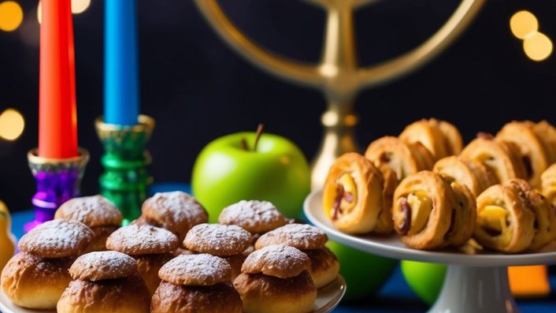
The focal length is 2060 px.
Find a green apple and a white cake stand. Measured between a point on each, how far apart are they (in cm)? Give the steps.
Green apple: at (251, 173), depth ≈ 140.6 cm
White cake stand: at (479, 291), depth ≈ 133.9 cm
Gap across the image ≈ 16.9 cm
Depth gap = 140.6 - 133.9 = 6.7 cm
Straight-line distance = √(gap across the image² + depth gap²) = √(16.9² + 6.7²) = 18.2 cm
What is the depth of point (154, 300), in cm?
115.8
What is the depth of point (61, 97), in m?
1.327
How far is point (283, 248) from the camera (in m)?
1.185
